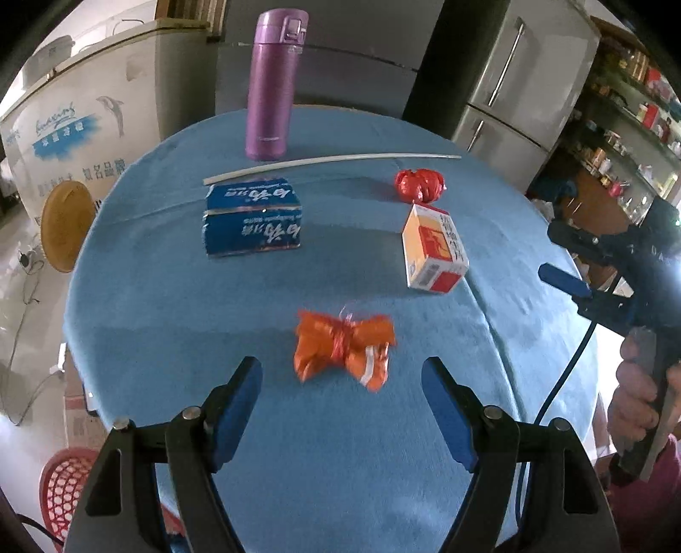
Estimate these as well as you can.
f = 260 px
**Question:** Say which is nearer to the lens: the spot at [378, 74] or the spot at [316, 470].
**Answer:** the spot at [316, 470]

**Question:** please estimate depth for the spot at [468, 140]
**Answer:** approx. 0.743m

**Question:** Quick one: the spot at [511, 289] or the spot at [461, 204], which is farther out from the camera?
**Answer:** the spot at [461, 204]

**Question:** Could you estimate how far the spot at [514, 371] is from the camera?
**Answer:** approx. 0.215m

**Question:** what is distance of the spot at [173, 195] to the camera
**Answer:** approx. 0.251m

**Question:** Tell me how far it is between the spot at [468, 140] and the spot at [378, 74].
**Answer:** approx. 0.411m

